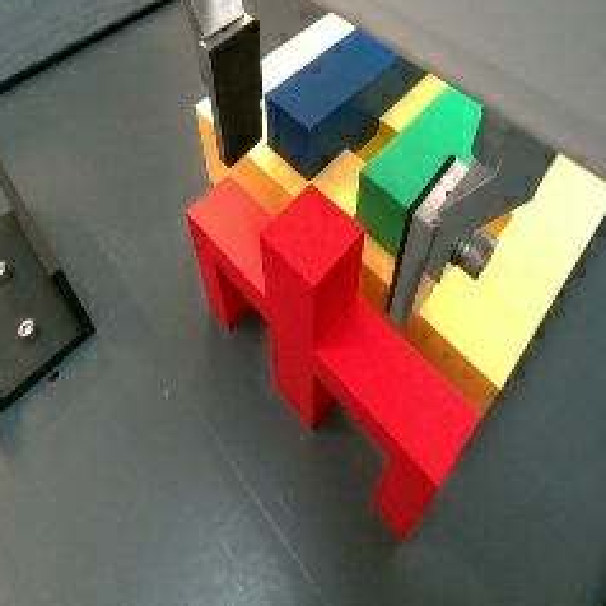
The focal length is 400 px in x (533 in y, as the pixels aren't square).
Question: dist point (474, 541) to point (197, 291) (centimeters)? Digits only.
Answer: 19.7

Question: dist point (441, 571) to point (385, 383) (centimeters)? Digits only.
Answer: 8.6

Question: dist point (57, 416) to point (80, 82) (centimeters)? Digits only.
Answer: 27.5

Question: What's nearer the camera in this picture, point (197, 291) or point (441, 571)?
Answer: point (441, 571)

